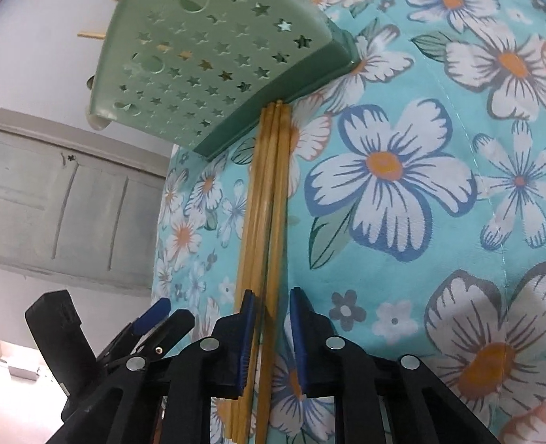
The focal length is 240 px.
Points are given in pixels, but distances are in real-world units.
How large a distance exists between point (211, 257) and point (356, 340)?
0.119m

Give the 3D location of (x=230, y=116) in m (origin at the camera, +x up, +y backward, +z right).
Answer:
(0.081, -0.171, -0.032)

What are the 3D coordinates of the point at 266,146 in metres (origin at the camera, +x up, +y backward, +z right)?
(0.045, -0.139, -0.004)

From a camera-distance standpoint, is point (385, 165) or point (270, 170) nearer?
point (385, 165)

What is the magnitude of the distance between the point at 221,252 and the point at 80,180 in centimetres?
162.3

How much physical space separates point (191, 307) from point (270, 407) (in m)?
0.104

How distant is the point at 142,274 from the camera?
4.653ft

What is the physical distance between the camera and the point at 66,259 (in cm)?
107.5

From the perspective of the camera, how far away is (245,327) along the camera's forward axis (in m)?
0.084

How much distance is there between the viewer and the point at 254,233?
125mm

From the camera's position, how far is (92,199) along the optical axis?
1.251 m

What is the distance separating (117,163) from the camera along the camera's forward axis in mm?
1388

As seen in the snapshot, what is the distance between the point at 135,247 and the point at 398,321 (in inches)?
65.28

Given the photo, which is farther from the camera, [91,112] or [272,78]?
[91,112]

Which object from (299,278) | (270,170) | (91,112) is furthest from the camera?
(91,112)

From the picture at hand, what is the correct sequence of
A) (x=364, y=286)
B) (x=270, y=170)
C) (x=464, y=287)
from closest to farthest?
(x=464, y=287), (x=364, y=286), (x=270, y=170)

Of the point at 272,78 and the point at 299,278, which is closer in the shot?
the point at 299,278

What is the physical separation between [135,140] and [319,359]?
5.121ft

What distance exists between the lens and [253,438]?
0.096 m

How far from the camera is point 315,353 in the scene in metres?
0.069

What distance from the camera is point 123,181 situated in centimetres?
141.3

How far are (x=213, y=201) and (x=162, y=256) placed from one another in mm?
103

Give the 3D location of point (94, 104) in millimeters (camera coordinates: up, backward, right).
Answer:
(100, -144, -147)
